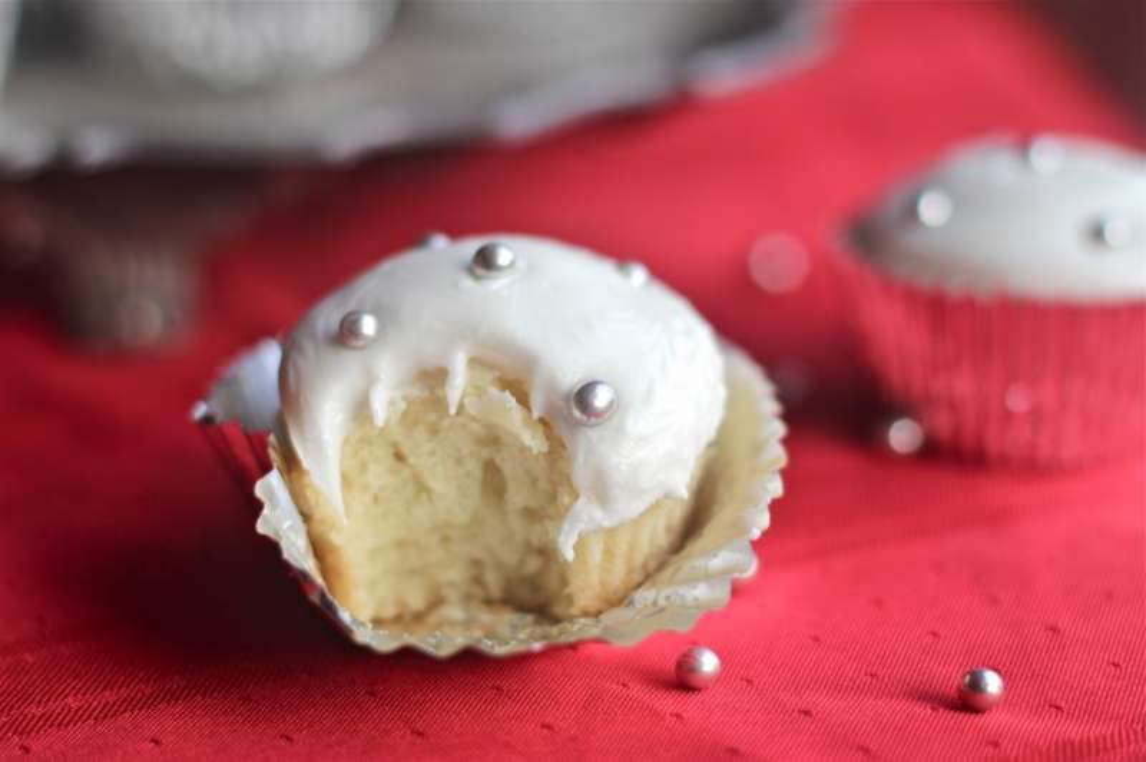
Width across the fluted cupcake wrapper at (523, 632), please. (in inches) No need to be exact. Format: JSON

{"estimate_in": 3}

how far away is the white frosting at (533, 350) from the camera in this shot
(in inches) No need to be exact. Format: JSON

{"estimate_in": 12}

How far away from the viewer does the fluted cupcake wrapper at (523, 632) sit? (in inches) No need to be exact. Format: JSON

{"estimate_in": 12}

